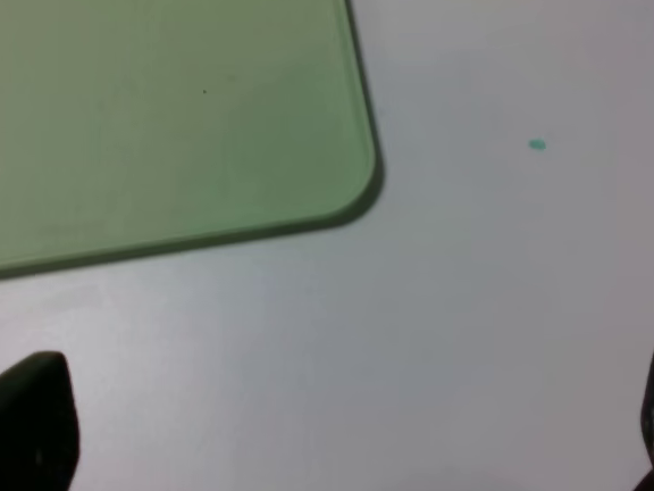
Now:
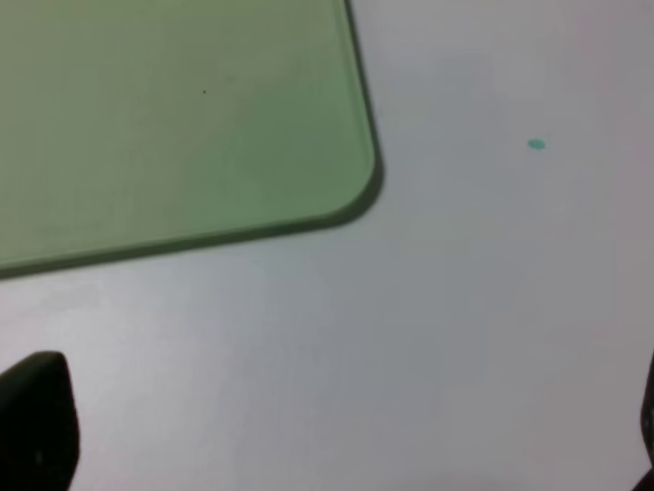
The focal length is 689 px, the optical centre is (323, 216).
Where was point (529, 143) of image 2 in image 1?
[530, 144]
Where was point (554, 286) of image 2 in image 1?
[555, 286]
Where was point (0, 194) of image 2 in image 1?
[0, 194]
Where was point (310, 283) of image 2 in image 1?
[311, 283]
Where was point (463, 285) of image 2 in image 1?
[464, 285]
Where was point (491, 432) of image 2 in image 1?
[492, 432]
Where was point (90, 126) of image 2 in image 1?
[90, 126]
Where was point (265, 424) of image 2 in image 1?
[265, 424]
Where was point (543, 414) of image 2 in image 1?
[544, 414]
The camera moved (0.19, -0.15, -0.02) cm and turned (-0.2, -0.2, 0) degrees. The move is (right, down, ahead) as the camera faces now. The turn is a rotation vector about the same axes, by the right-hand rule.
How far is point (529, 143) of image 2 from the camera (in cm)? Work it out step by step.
Same point in image 1: (530, 144)
Lens distortion: small
Without the rotation = (530, 144) rotated by (0.2, 0.2, 0) degrees = (533, 141)
Parallax in x = 533 - 529 = 4 px, too small to triangulate
Estimated depth ≈ 37.2 cm
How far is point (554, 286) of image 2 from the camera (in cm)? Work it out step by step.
Same point in image 1: (555, 286)
Lens distortion: small
Without the rotation = (555, 286) rotated by (0.2, 0.2, 0) degrees = (558, 284)
Parallax in x = 558 - 554 = 4 px, too small to triangulate
Estimated depth ≈ 34.8 cm
